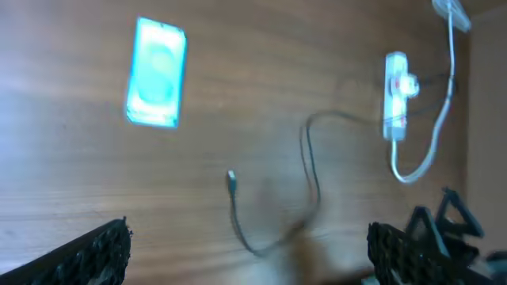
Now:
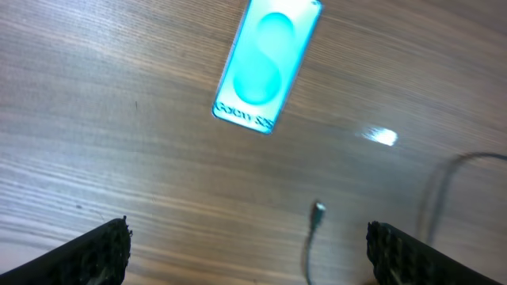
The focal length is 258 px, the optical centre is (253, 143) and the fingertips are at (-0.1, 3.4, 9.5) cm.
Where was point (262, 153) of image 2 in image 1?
[175, 142]
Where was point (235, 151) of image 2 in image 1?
[154, 145]
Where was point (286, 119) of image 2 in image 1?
[185, 113]
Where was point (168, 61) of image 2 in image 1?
[81, 85]
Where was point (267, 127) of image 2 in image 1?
[172, 121]
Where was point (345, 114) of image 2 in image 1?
[226, 102]
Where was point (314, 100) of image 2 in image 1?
[201, 96]
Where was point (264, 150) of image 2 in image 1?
[176, 140]
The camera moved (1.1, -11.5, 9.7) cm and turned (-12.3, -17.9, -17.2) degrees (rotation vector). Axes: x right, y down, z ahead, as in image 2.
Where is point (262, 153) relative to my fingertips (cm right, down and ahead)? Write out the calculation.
Match in image 1: (175, 142)
Lens distortion: small
With the camera's turn undone = (175, 142) rotated by (12.3, 17.9, 17.2) degrees = (268, 76)
Shift in y = 76 − 153 = -77 px
Pixels from centre = 76 − 143 = -67 px
Depth = (focal length × move down − pixels from centre × move ahead) ÷ shift = (258 × (-11.5) − (-67) × 9.7) ÷ (-77) = (-2967 − (-649.9)) ÷ (-77) = -2317.1 ÷ (-77) = 30.1 cm
Right of the camera = (x − centre x) × depth ÷ focal length = (262 − 253) × 30.1 ÷ 258 = 1.1 cm
Down from the camera = (y − centre y) × depth ÷ focal length = (153 − 143) × 30.1 ÷ 258 = 1.2 cm
From the fingertips = (right, down, depth) − fingertips = (1.1, 1.2, 30.1) − (-0.1, 3.4, 9.5) = (1.2, -2.2, 20.6) cm
Between the fingers? no
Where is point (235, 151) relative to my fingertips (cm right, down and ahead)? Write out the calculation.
Match in image 1: (154, 145)
Lens distortion: small
With the camera's turn undone = (154, 145) rotated by (12.3, 17.9, 17.2) degrees = (248, 74)
Shift in y = 74 − 151 = -77 px
Pixels from centre = 74 − 143 = -69 px
Depth = (focal length × move down − pixels from centre × move ahead) ÷ shift = (258 × (-11.5) − (-69) × 9.7) ÷ (-77) = (-2967 − (-669.3)) ÷ (-77) = -2297.7 ÷ (-77) = 29.8 cm
Right of the camera = (x − centre x) × depth ÷ focal length = (235 − 253) × 29.8 ÷ 258 = -2.1 cm
Down from the camera = (y − centre y) × depth ÷ focal length = (151 − 143) × 29.8 ÷ 258 = 0.9 cm
From the fingertips = (right, down, depth) − fingertips = (-2.1, 0.9, 29.8) − (-0.1, 3.4, 9.5) = (-2.0, -2.5, 20.3) cm
Between the fingers? no
